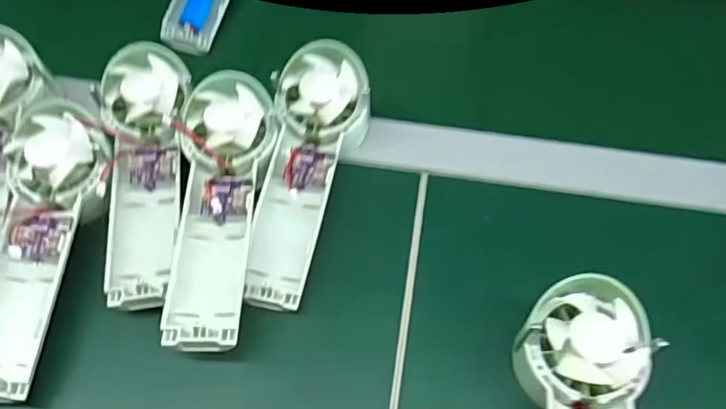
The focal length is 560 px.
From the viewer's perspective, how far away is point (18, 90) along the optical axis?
38.3cm

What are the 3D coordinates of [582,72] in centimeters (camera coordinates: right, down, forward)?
(87.7, -52.7, 223.0)

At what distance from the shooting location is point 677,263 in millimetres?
557

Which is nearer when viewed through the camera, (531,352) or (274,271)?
(531,352)

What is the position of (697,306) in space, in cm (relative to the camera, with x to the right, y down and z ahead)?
(32.5, 9.9, 54.3)

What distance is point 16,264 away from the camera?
0.33 m

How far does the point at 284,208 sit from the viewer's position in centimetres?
35.9

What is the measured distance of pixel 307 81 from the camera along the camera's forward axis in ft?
1.21

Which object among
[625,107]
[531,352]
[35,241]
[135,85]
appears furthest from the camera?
[625,107]

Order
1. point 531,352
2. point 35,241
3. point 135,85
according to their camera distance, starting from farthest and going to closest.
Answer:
point 135,85 → point 35,241 → point 531,352

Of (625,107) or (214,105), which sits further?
(625,107)

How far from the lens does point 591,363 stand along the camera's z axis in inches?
10.77

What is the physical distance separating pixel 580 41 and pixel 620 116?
0.34 m

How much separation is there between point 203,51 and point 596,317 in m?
0.35

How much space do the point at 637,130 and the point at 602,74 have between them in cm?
26.3

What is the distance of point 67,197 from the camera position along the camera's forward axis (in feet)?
1.15

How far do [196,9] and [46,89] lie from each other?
13.4cm

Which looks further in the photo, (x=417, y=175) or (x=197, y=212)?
(x=417, y=175)

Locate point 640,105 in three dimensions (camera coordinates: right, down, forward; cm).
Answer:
(104.3, -37.3, 209.9)

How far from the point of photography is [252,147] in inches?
14.26

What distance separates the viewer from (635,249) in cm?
58.9

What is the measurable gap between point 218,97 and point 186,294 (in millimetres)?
129

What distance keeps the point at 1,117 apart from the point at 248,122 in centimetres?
17.5
